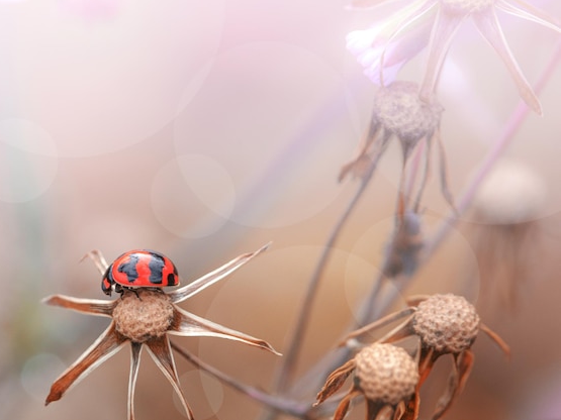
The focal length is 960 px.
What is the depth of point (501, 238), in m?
0.12
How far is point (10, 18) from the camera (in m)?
0.12
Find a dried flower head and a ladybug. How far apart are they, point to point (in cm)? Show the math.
Dried flower head: pixel (149, 333), depth ≈ 8.7 cm
Ladybug: pixel (139, 272), depth ≈ 8.4 cm
Difference in the image plane ≈ 0.5 cm
Depth difference = 8.7 − 8.4 = 0.3 cm
Total distance = √(difference in the image plane² + depth difference²) = √(0.5² + 0.3²) = 0.6 cm
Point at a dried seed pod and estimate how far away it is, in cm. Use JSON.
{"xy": [378, 392], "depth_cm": 8.1}
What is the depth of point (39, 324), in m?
0.13
